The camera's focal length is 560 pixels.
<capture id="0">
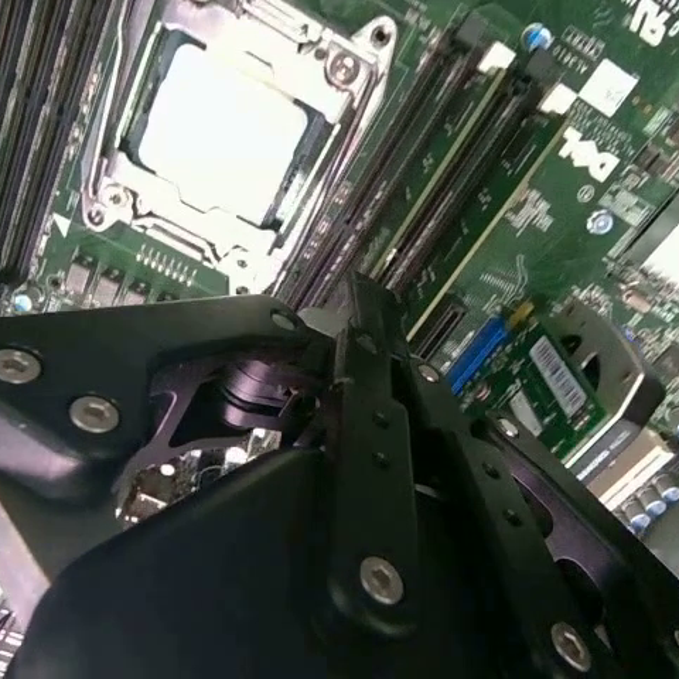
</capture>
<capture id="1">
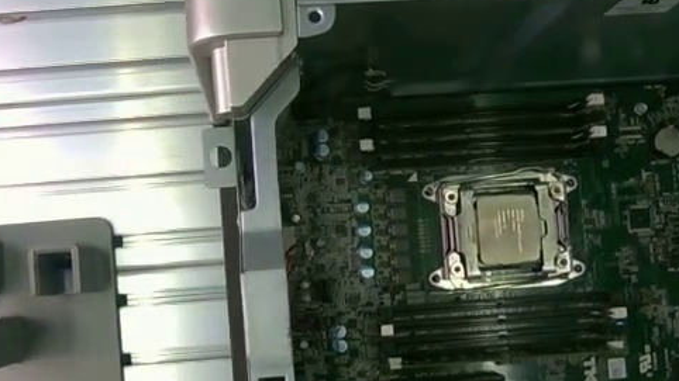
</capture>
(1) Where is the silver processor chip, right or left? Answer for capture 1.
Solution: Right
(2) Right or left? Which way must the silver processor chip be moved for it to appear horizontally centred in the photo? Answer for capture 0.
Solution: Right
